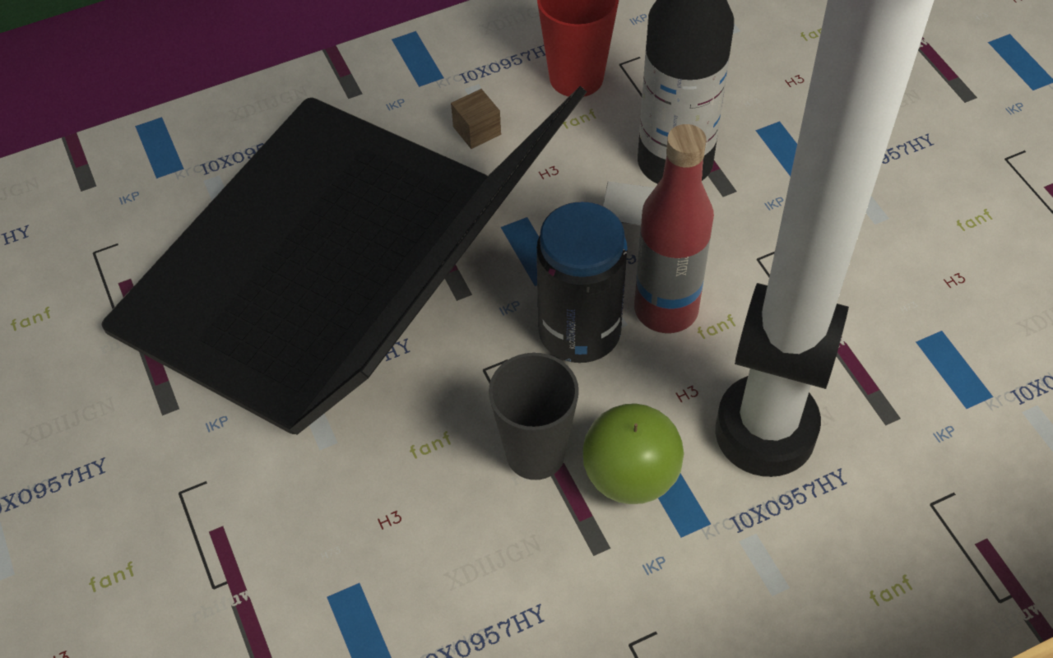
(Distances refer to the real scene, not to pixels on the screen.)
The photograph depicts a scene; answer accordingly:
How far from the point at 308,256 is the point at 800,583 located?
21.14 inches

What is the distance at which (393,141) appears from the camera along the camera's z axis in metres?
1.330

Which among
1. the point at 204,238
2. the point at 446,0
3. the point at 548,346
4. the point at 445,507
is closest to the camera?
the point at 445,507

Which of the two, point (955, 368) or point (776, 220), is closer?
point (955, 368)

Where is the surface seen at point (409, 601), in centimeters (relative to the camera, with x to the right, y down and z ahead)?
(-9.5, 22.0, 107.3)

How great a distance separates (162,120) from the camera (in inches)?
53.87

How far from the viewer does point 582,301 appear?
43.64 inches

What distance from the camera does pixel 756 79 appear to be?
138.4 centimetres

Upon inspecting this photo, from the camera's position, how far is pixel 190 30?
251.7 centimetres

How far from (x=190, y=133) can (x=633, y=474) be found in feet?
1.999

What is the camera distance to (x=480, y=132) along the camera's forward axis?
1.327 m

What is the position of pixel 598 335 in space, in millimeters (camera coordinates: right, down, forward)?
(63, 5, 1157)

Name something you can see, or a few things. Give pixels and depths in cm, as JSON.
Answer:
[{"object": "laptop", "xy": [313, 261], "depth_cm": 124.8}, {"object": "bottle", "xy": [674, 238], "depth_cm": 109.5}]

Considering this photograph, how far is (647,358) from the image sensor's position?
119.7 centimetres

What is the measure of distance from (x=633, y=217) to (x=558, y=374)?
214 millimetres

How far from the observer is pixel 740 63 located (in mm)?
1397

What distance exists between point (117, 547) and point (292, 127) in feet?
1.528

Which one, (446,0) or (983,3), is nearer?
(983,3)
